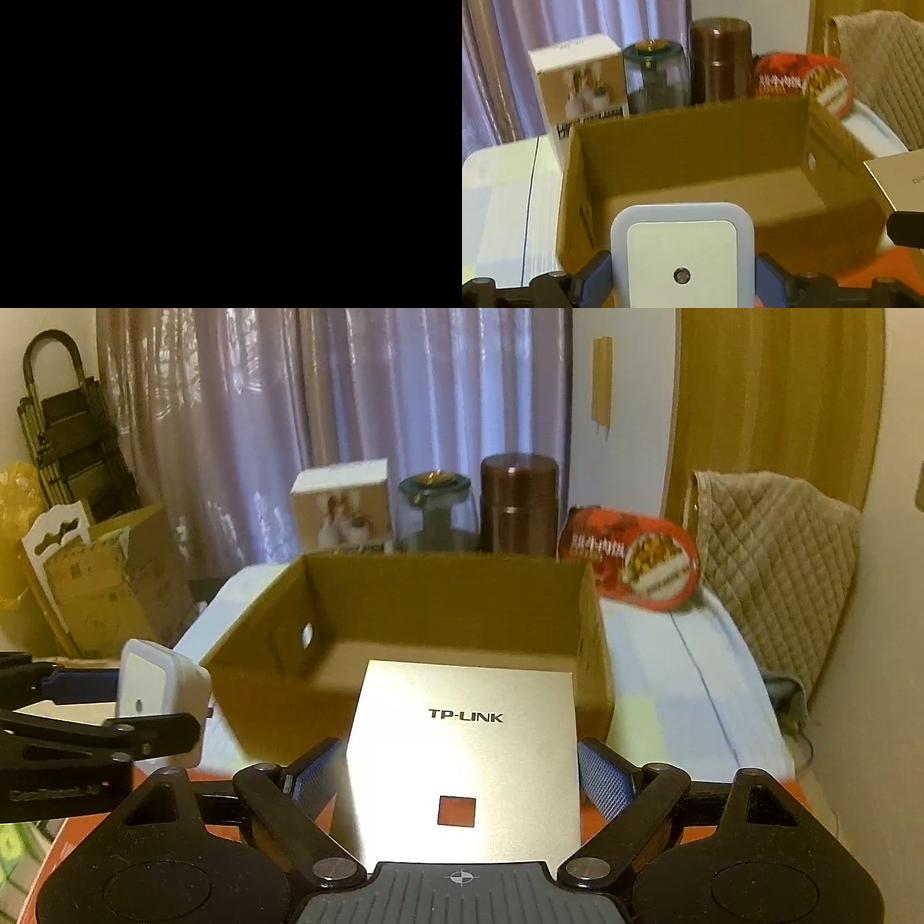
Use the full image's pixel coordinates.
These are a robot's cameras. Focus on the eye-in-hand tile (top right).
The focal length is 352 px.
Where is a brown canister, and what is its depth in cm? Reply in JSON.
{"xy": [722, 60], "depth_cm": 55.8}
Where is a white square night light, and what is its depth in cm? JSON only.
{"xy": [682, 274], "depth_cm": 13.7}
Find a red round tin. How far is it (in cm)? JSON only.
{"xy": [811, 81], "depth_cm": 61.5}
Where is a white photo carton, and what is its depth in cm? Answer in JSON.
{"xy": [578, 81], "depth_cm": 47.9}
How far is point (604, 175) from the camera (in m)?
0.47
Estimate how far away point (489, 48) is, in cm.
112.9
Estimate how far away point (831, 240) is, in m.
0.32
